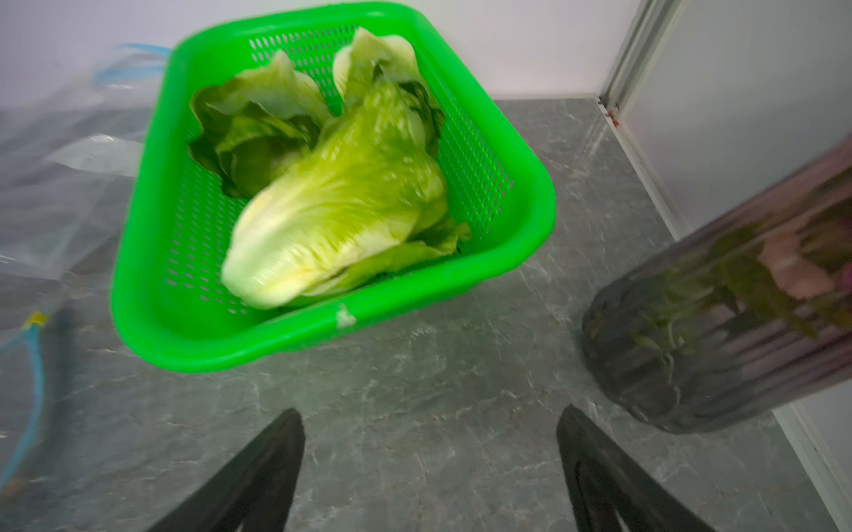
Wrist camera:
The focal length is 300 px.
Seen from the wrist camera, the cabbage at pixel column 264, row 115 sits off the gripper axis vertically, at seventy-seven millimetres up.
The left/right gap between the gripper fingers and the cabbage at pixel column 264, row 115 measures one hundred thirty-two millimetres left.
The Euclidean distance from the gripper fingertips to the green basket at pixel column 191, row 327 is one hundred fifty-six millimetres.
